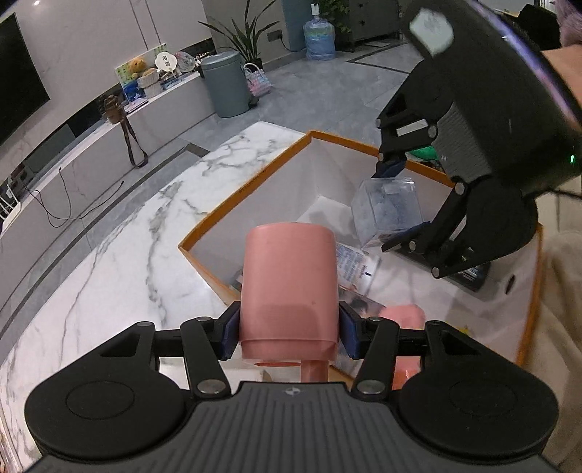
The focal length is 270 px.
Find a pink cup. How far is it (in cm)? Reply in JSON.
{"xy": [290, 291], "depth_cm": 12.3}
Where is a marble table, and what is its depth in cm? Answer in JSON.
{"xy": [120, 262], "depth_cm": 39.8}
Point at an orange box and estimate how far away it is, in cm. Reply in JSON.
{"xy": [255, 182], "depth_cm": 28.1}
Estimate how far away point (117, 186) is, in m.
1.328
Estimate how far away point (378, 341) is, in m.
0.085
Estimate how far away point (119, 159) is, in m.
1.302
